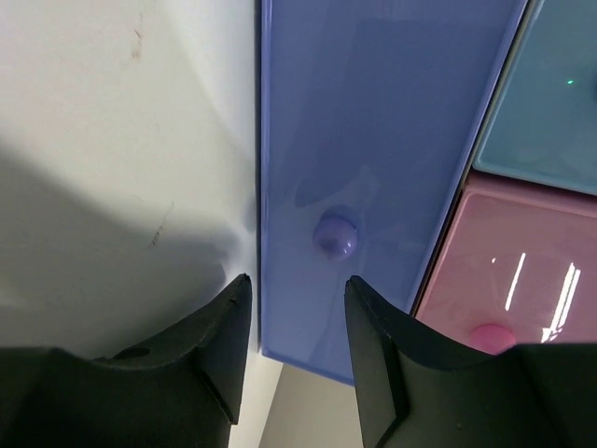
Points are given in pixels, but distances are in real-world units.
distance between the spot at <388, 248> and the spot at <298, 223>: 1.6 inches
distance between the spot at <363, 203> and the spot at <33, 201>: 4.5 inches
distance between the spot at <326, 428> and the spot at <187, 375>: 16.0 inches
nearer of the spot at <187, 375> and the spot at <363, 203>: the spot at <187, 375>
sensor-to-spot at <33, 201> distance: 2.4 inches
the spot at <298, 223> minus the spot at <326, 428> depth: -9.7 inches
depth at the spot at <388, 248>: 6.3 inches
